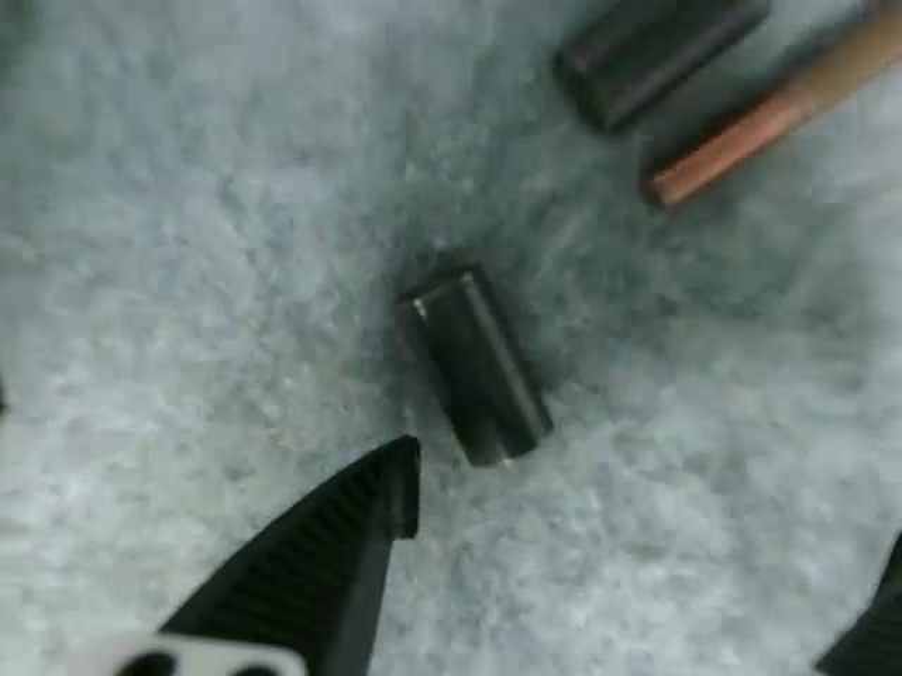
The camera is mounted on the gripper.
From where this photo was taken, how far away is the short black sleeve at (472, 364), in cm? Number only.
11.3
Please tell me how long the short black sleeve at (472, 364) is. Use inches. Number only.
1.4
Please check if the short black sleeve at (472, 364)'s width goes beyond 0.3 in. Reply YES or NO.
YES
